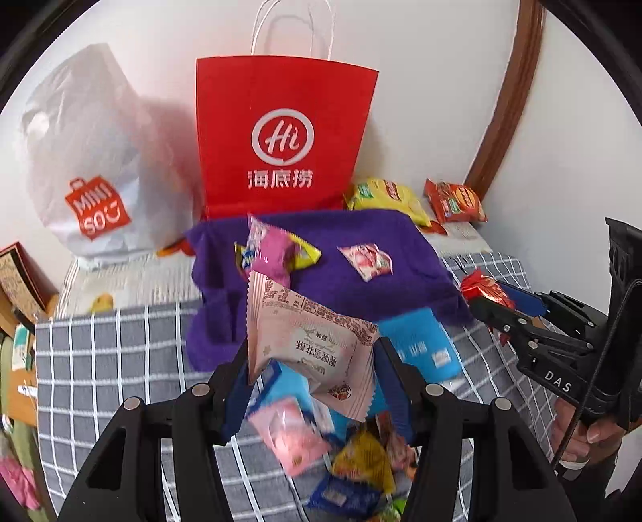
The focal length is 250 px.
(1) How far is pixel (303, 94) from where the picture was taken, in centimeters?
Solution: approximately 24.3 centimeters
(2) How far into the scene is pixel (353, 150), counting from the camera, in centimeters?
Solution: approximately 32.4 centimeters
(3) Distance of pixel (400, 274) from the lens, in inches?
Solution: approximately 14.3 inches
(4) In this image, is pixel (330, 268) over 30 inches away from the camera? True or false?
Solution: false
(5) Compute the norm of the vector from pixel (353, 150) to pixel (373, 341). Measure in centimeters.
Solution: approximately 30.4 centimeters
